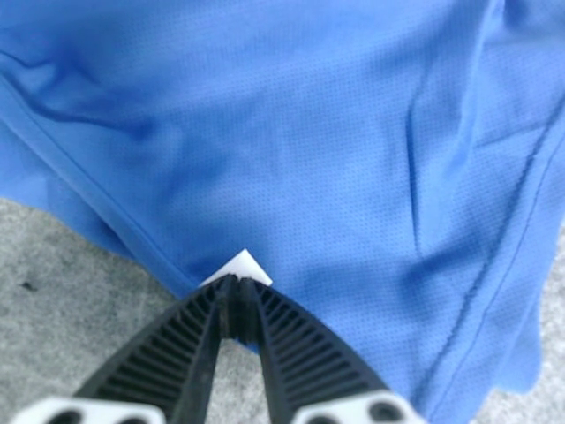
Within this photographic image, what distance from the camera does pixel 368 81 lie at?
14.8 centimetres

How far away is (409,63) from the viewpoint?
149 mm

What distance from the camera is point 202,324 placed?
10.3cm

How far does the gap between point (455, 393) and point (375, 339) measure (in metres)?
0.032

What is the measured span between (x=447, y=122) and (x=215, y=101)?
3.31 inches

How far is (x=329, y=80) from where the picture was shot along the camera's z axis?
0.147 metres

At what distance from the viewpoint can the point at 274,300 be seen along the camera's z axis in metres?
0.111

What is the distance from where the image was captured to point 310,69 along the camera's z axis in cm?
14.7

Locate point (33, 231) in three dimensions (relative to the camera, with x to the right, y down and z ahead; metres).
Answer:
(-0.087, 0.009, 0.144)

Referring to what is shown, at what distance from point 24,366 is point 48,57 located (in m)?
0.108

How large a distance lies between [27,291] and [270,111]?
10.7 cm

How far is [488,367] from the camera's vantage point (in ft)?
0.447

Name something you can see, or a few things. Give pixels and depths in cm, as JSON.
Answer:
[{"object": "blue shirt", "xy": [309, 132], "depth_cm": 14.5}]

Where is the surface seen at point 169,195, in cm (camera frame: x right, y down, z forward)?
(-3.7, -0.4, 13.9)

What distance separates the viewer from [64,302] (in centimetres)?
14.0
